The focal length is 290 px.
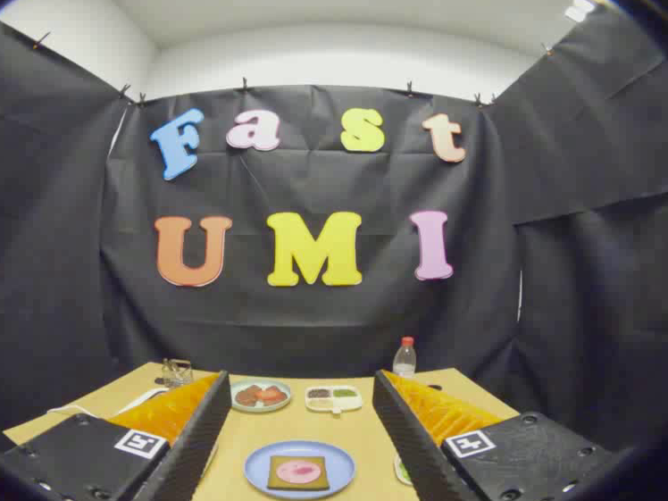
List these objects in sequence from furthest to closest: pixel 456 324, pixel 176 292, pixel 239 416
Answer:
pixel 456 324, pixel 176 292, pixel 239 416

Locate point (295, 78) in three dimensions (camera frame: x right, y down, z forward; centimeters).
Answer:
(-17.1, -96.7, 115.2)

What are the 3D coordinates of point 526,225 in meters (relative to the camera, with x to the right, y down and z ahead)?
(0.814, -0.118, 1.005)

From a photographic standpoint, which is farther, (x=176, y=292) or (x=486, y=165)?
(x=486, y=165)

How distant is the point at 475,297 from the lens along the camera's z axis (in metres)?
1.069

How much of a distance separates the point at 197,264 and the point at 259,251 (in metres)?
0.254

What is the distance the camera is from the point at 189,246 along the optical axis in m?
1.029

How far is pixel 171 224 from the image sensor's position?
3.364ft

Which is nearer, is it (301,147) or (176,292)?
(176,292)

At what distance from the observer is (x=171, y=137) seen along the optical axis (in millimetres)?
1056

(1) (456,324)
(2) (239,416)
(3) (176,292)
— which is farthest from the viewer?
(1) (456,324)

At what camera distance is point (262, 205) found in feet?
3.526

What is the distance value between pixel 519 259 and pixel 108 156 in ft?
6.235

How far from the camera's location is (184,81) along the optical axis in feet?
3.748

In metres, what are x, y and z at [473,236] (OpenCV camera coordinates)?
(0.579, -0.066, 1.088)

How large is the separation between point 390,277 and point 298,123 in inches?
32.41

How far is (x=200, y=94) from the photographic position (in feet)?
3.544

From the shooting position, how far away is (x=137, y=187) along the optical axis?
99.3 centimetres

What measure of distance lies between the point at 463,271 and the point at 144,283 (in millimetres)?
1285

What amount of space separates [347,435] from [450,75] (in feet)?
5.974

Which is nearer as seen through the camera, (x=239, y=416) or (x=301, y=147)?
(x=239, y=416)

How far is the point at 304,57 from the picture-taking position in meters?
1.180

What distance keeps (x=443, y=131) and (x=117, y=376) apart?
190.1 centimetres
